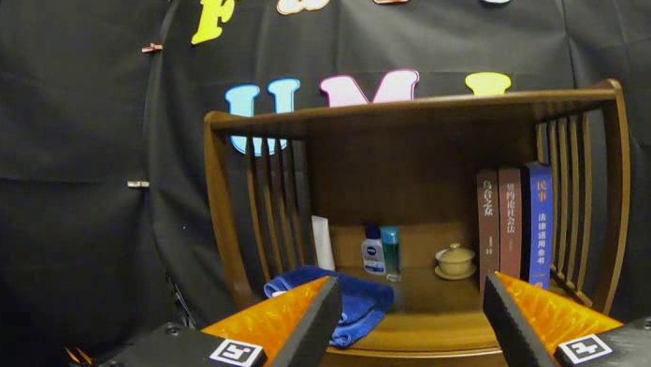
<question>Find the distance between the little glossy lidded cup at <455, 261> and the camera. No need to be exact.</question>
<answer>~553 millimetres</answer>
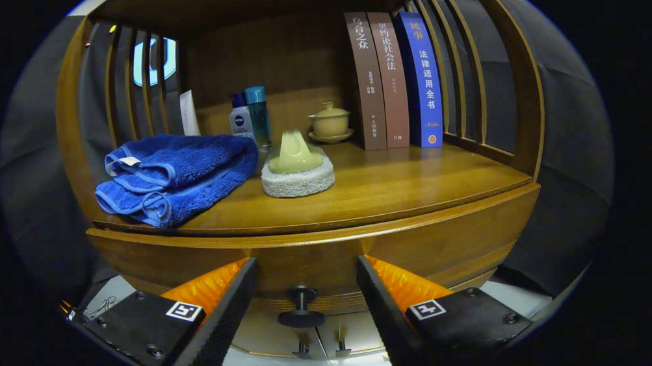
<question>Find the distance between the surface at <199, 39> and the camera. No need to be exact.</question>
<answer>~329 millimetres</answer>
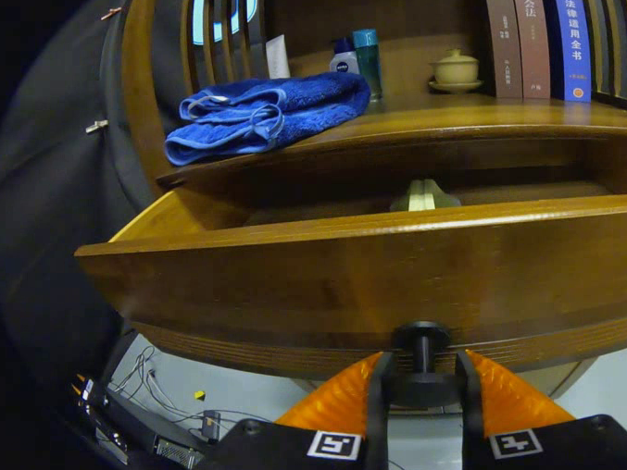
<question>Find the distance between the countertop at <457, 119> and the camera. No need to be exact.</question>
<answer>~201 millimetres</answer>
